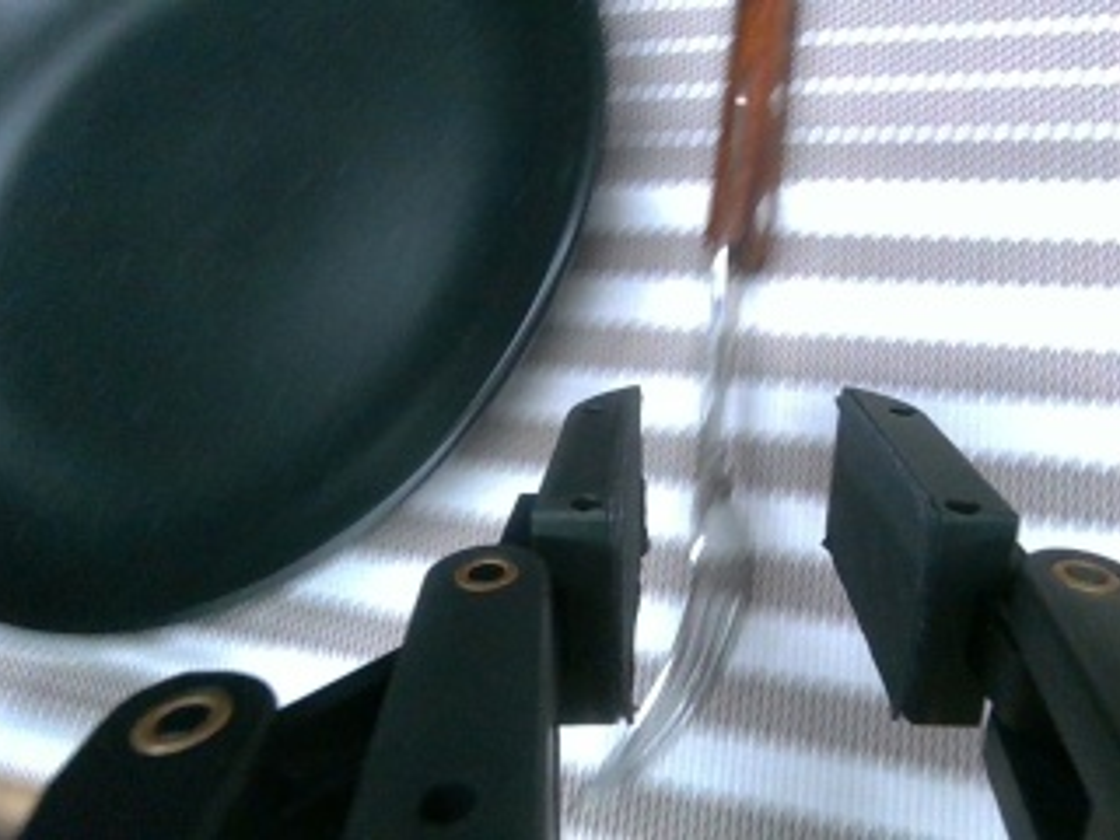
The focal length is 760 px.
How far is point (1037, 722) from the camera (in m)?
0.068
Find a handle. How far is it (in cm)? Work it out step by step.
Location: (754, 103)
Endpoints: (723, 128), (782, 136)
Size in pixels = √((782 - 723)² + (136 - 128)²) = 60 px
Actual size ≈ 1.3 cm
Distance from the camera = focal length · actual size / size in pixels = 760 · 1.3 / 60 = 16.5 cm
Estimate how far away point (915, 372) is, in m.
0.148
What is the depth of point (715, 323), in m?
0.160
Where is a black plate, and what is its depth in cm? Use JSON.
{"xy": [253, 187], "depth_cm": 19.3}
